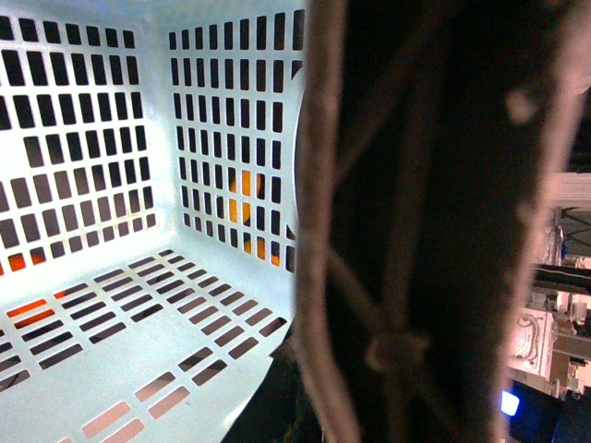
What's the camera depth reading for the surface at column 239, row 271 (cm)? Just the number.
31.1

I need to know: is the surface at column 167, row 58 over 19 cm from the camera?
yep

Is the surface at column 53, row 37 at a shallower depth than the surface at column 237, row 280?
yep

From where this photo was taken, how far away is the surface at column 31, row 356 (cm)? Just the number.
23.1

